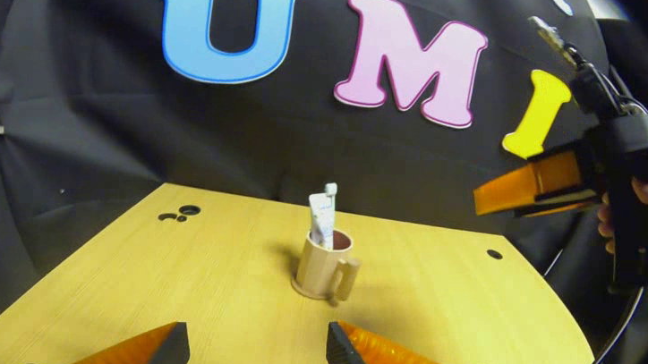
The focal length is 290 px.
Input: Which would the camera see as farther away: the spot at pixel (101, 316) or the thin tan coaster located at (309, 292)? Tell me briefly.
Output: The more distant is the thin tan coaster located at (309, 292).
Input: Report the depth value at the white toothpaste tube located at (321, 220). (Unit: cm) Tell me briefly.
Output: Somewhere near 40.1cm.
Input: How big is the depth gap between the spot at pixel (450, 239) and the spot at pixel (253, 223)? (Unit: cm) Tell me briefly.
Output: About 12.8cm further away.
Input: How much distance separates the camera from the spot at pixel (290, 304)? (Unit: cm) Tell me briefly.
Output: It's about 40.4cm away.
Input: Distance of the spot at pixel (465, 30) from the lens? (Unit: cm) Tell me briefly.
Output: About 55.5cm from the camera.
Input: Can you tell how far the spot at pixel (300, 41) is from the camera? (Unit: cm) Tell me briefly.
Output: 54.6cm from the camera.
Input: How far does the thin tan coaster located at (309, 292) sit from the white toothpaste tube located at (321, 220)? (Unit: cm) Tell me briefly.
Output: It comes to 14.2cm.
